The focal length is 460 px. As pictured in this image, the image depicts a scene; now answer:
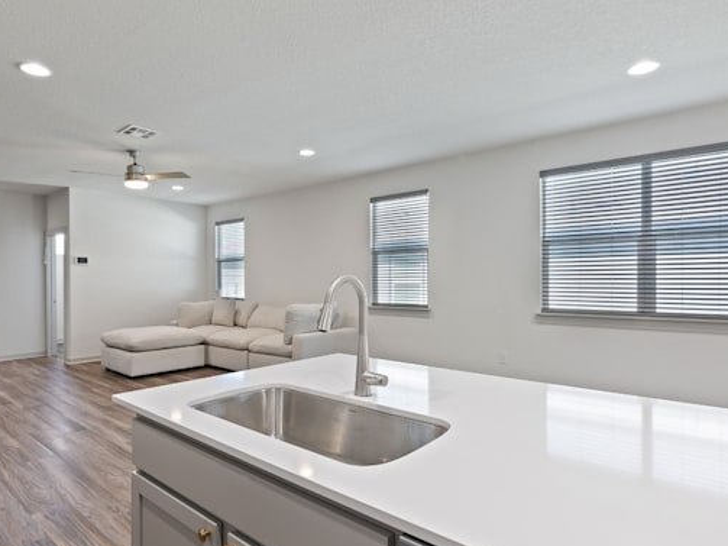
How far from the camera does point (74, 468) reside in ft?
9.35

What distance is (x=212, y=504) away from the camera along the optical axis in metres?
1.14

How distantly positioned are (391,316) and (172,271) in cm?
402

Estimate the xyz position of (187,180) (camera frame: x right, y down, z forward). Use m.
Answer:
(-2.30, -1.20, 5.90)

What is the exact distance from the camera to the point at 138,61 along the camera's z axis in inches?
104

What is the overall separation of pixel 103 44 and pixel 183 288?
5.66 m

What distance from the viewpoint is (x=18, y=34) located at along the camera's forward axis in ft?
7.51

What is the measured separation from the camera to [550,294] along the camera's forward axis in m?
4.43

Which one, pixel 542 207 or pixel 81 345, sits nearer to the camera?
pixel 542 207

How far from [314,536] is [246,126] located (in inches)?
139

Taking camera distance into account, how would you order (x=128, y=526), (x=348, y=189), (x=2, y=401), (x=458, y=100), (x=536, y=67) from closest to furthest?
(x=128, y=526) < (x=536, y=67) < (x=458, y=100) < (x=2, y=401) < (x=348, y=189)

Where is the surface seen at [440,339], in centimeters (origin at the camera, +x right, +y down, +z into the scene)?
(82, 72, 507)

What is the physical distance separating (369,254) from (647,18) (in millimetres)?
3714

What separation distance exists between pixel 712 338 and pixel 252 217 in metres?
5.78

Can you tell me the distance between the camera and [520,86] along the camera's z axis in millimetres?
3179

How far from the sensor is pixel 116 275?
6.71 metres

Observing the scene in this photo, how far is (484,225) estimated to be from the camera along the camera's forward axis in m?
4.79

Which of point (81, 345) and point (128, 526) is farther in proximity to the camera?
point (81, 345)

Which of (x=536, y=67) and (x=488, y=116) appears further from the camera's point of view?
(x=488, y=116)

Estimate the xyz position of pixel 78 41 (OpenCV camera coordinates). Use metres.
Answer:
(-1.51, -1.22, 2.38)

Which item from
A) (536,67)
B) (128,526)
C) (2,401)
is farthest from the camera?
(2,401)

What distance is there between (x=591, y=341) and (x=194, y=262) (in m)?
6.15

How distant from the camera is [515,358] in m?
4.56
